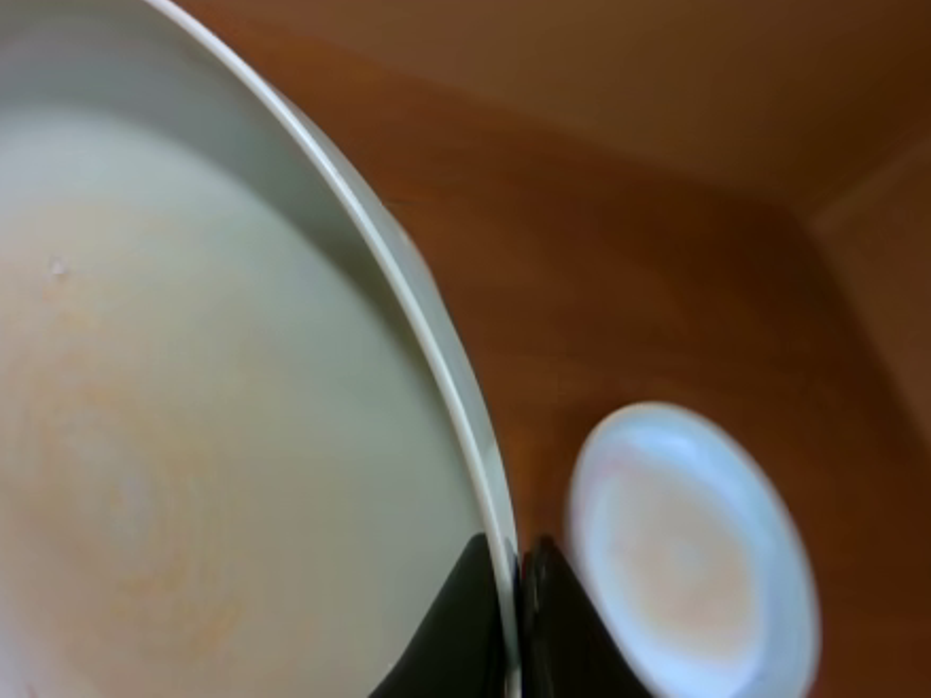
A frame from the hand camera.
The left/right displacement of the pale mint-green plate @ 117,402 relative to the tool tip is 7.8 cm left.
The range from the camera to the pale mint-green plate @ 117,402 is 13.6 cm.
